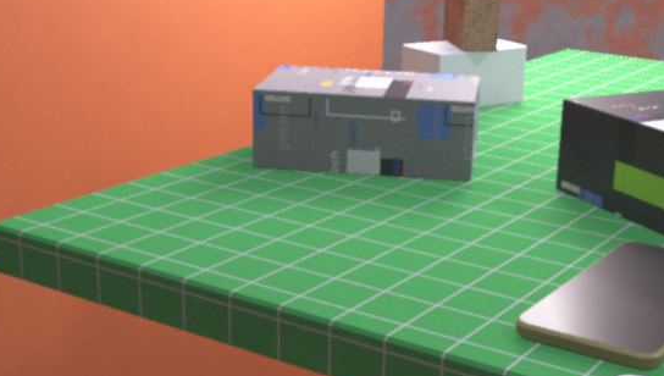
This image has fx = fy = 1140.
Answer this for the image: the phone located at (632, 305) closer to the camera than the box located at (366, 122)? Yes
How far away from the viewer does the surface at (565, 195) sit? 0.741 metres
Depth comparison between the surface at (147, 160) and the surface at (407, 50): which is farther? The surface at (147, 160)
